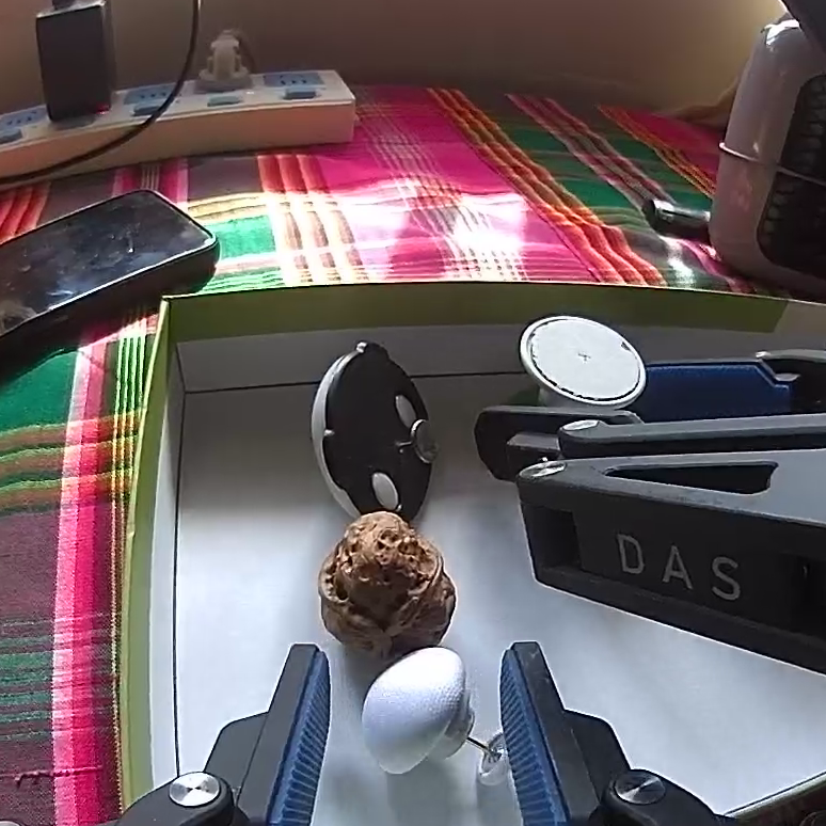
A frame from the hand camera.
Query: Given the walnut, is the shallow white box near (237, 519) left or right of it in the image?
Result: left
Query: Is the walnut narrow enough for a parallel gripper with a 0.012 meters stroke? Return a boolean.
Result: false
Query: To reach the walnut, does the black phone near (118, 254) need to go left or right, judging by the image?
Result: right
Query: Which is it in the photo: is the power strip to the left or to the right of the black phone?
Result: right
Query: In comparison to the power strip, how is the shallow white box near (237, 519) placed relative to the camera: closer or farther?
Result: closer
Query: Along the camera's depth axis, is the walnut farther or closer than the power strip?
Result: closer
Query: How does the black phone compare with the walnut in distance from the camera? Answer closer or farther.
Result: farther
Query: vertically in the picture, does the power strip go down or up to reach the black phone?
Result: down
